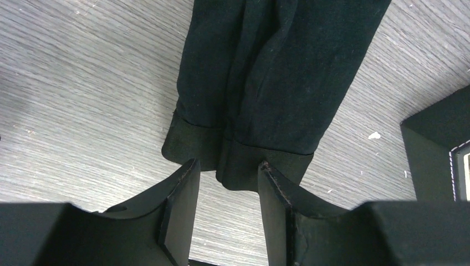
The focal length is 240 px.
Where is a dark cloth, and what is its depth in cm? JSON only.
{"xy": [275, 51], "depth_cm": 12.1}
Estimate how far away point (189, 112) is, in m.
0.14
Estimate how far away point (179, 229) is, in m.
0.09
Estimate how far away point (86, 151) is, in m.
0.17
